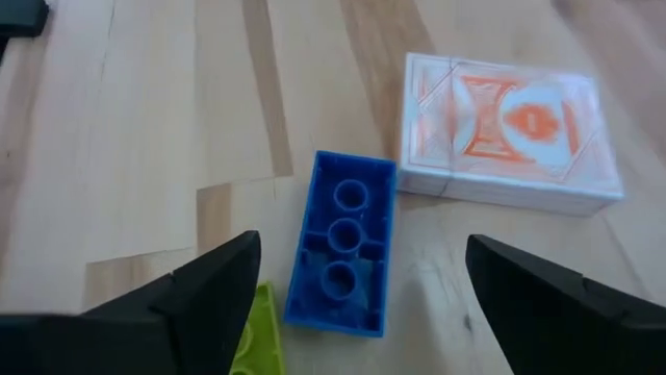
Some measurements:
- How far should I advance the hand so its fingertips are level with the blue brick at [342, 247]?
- The fingertips would draw even with the blue brick at [342, 247] after a forward move of 1.2 centimeters.
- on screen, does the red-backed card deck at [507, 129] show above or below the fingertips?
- The red-backed card deck at [507, 129] appears above the fingertips in the shot.
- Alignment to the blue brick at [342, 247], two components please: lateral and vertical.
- The sideways and vertical offset from the gripper's axis to the blue brick at [342, 247] is 0.7 centimeters left and 0.7 centimeters down.
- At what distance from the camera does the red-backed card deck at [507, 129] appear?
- The red-backed card deck at [507, 129] sits 14.7 centimeters from the camera.
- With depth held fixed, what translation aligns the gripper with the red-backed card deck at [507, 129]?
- The lateral and vertical move bringing the gripper in line with the red-backed card deck at [507, 129] is 6.5 centimeters right and 2.8 centimeters up.
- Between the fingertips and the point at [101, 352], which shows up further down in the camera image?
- In the camera image, the point at [101, 352] appears further down.
